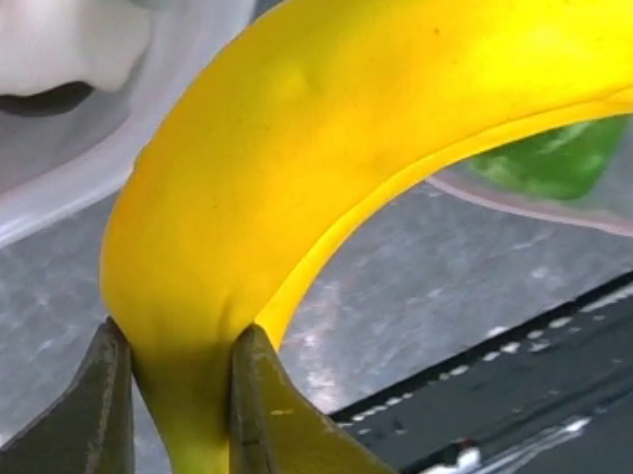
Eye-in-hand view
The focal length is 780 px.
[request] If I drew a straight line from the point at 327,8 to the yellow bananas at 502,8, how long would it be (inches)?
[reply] 1.0 inches
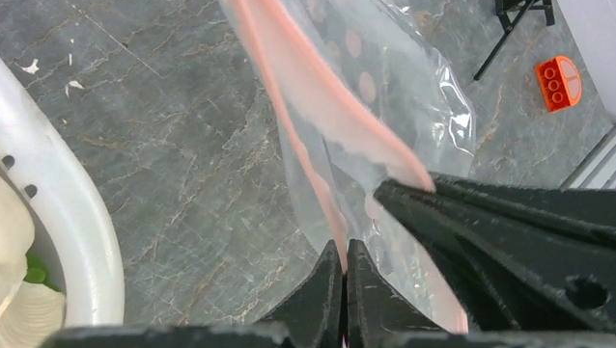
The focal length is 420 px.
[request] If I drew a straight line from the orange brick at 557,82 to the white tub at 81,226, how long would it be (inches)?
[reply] 21.2 inches
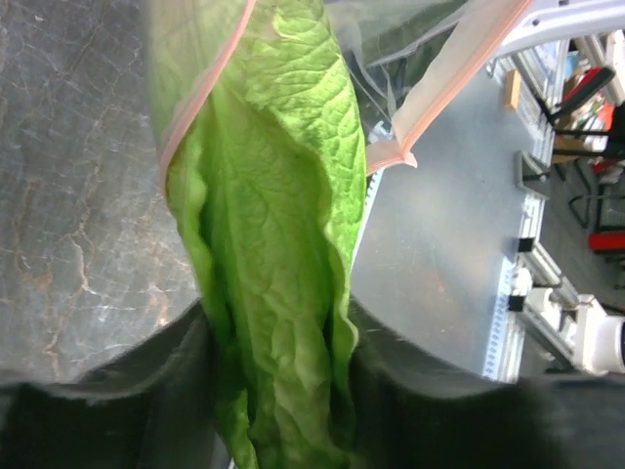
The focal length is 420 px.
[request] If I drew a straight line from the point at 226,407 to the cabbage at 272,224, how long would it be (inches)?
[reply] 1.9 inches
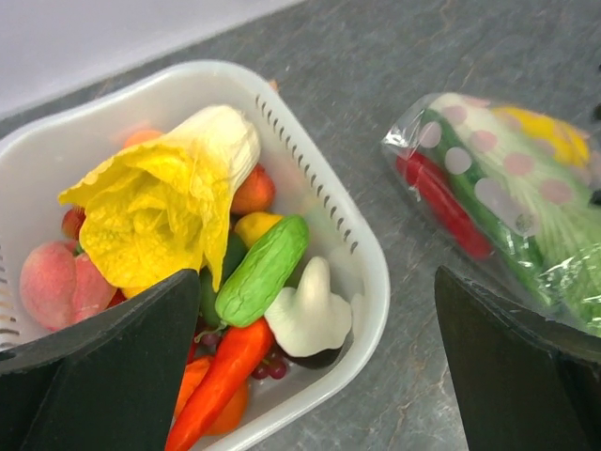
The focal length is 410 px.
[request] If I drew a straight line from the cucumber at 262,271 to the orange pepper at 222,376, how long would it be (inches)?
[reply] 3.6 inches
